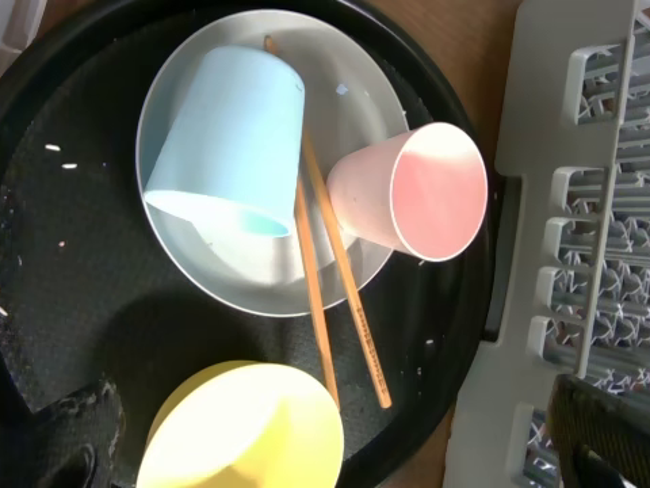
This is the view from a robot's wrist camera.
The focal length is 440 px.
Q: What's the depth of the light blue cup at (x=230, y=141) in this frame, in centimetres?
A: 20.7 cm
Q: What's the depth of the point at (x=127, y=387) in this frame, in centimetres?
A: 25.6 cm
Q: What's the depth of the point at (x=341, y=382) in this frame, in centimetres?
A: 32.8 cm
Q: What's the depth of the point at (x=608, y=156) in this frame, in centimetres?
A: 31.3 cm
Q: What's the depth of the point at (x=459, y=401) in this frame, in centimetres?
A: 39.0 cm
